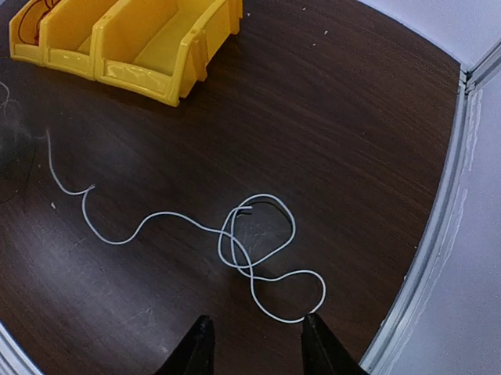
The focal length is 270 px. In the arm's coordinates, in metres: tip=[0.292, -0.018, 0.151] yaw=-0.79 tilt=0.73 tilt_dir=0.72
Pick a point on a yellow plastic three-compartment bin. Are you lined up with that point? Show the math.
Yellow plastic three-compartment bin: at (146, 47)
Where the gripper would land, going straight down: (250, 295)
Offset right in the image ≈ -0.136 m
Offset up in the image ≈ 0.296 m
Image right, in the arm's axes = (cos(yaw), sin(yaw)) = (cos(-0.79), sin(-0.79)) = (0.704, -0.710)
Image up, in the arm's axes = (-sin(yaw), cos(yaw)) = (0.710, 0.704)
Move = offset right × image right + offset up × image up = -0.136 × (0.704, -0.710) + 0.296 × (0.710, 0.704) = (0.114, 0.305) m
New position = tip + move = (0.292, -0.018) + (0.114, 0.305) = (0.406, 0.287) m
Length of the move = √(0.114² + 0.305²) = 0.326 m
Lined up (within 0.02 m)? 0.326 ≥ 0.02, so no
